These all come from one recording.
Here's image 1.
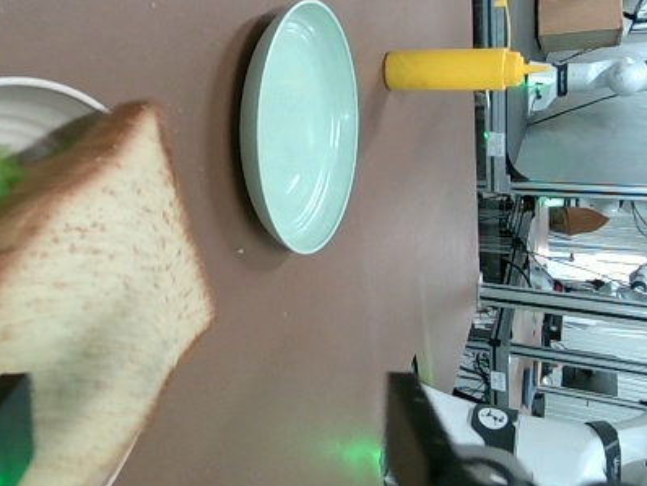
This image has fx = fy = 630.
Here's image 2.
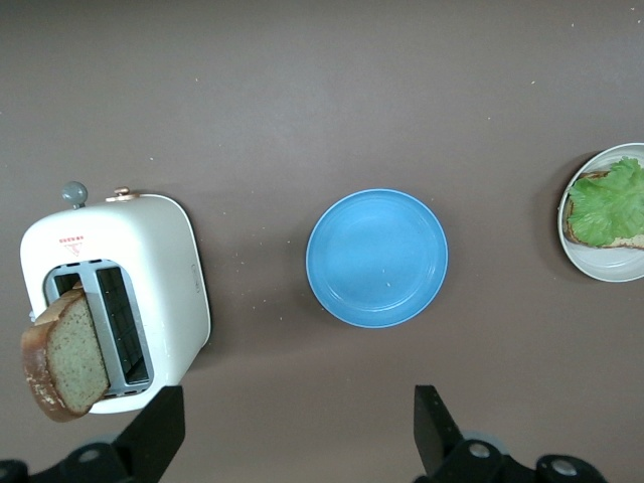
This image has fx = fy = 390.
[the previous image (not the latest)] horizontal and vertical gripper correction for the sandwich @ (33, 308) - left: 5.7 centimeters / up: 1.1 centimeters
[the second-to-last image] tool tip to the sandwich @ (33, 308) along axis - 3.0 centimeters
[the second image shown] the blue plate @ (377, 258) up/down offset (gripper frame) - up: 1.0 centimeters
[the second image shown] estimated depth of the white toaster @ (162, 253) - 42.1 centimeters
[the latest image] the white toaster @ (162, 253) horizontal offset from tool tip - left: 16.7 centimeters
